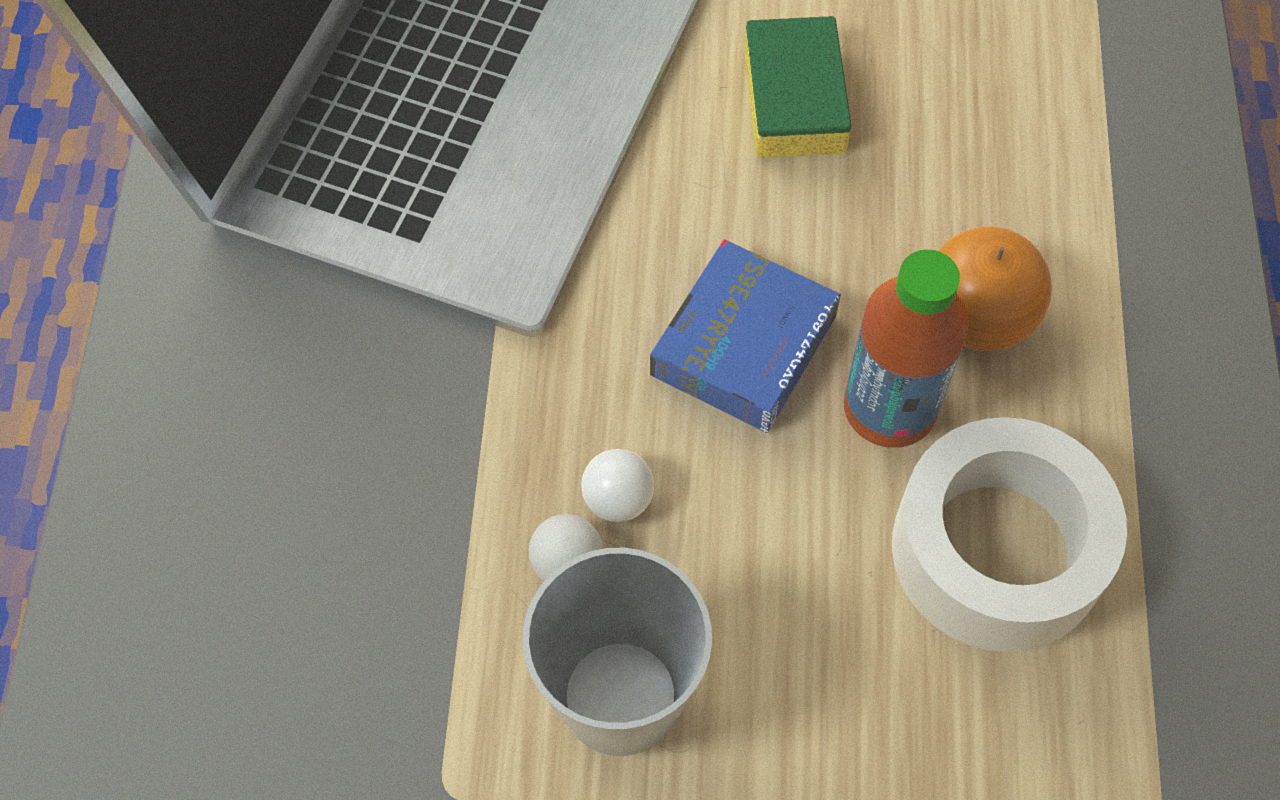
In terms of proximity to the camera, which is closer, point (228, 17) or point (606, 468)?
point (606, 468)

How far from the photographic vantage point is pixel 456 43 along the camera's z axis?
102.7 centimetres

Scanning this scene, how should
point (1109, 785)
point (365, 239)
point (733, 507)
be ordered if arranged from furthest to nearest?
1. point (365, 239)
2. point (733, 507)
3. point (1109, 785)

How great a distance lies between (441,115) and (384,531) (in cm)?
27.4

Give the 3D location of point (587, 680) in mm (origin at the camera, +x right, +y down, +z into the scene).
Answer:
(-28, 148, 846)

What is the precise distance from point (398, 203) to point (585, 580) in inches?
11.84

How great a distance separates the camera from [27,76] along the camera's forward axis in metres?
1.923

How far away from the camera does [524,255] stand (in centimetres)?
95.6

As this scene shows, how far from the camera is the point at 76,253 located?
1810 mm

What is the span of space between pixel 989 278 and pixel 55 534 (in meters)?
0.536

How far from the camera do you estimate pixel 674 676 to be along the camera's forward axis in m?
0.839

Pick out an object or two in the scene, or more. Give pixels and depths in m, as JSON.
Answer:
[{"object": "box", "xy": [744, 335], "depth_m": 0.913}, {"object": "sponge", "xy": [796, 87], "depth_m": 0.990}]

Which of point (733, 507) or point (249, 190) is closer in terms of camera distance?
point (733, 507)

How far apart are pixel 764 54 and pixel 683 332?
0.205 metres

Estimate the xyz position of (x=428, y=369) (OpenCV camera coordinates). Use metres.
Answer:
(-0.123, -0.018, 0.935)

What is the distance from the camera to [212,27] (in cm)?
93.4

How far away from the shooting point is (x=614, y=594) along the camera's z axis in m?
0.809

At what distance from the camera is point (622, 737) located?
76.4 cm
